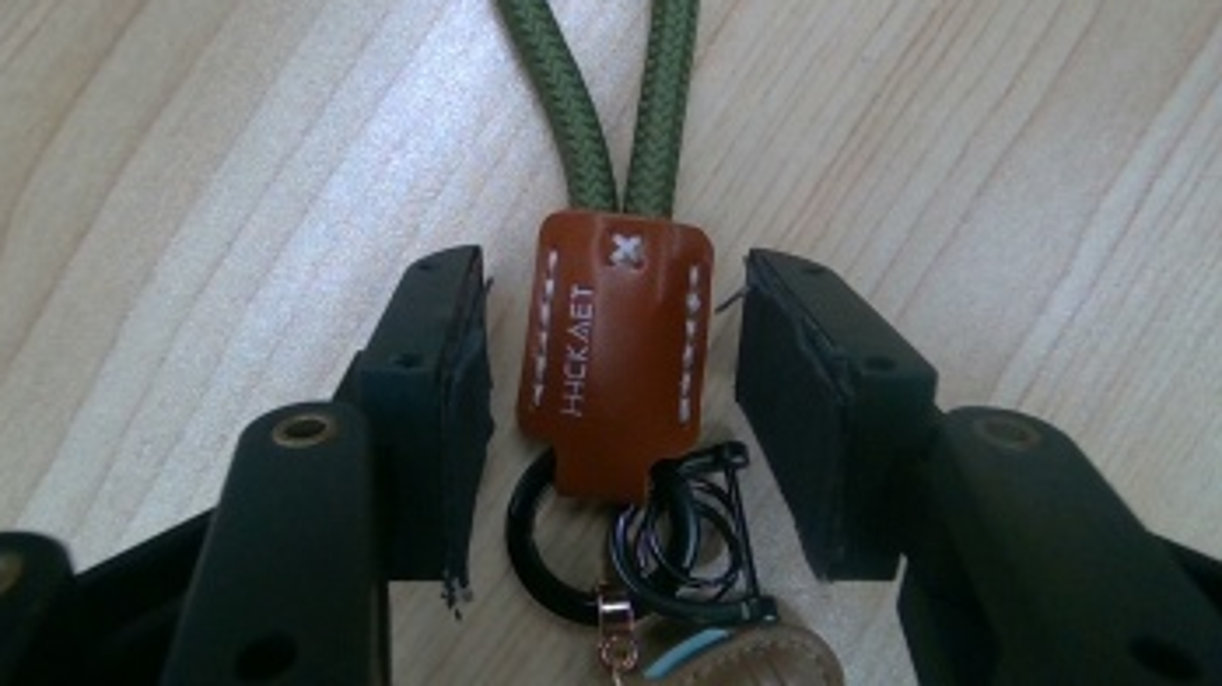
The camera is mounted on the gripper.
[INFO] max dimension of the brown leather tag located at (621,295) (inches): 1.6
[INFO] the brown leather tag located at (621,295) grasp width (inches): 1.0
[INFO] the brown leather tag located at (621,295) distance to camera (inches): 4.1
